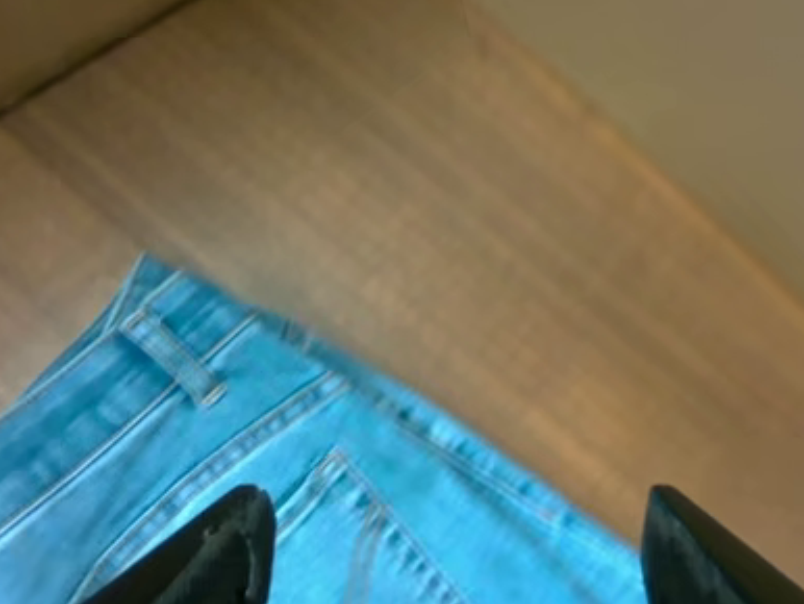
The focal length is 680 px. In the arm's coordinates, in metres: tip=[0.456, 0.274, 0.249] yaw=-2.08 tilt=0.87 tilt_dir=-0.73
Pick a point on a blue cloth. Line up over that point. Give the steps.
Blue cloth: pixel (440, 559)
Spot straight below the gripper: (322, 544)
Offset right in the picture ~ 0.058 m
Offset up in the picture ~ -0.006 m
Picture right, in the arm's axes = (cos(yaw), sin(yaw)) = (cos(-2.08), sin(-2.08)) = (-0.487, -0.873)
Picture up, in the arm's axes = (-sin(yaw), cos(yaw)) = (0.873, -0.487)
Move = offset right * picture right + offset up * picture up = 0.058 * (-0.487, -0.873) + (-0.006) * (0.873, -0.487) = (-0.033, -0.048) m
New position = tip + move = (0.456, 0.274) + (-0.033, -0.048) = (0.423, 0.226) m
Distance to move = sqrt((-0.033)**2 + (-0.048)**2) = 0.058 m
Lined up already (within 0.02 m)? 0.058 >= 0.02, so no
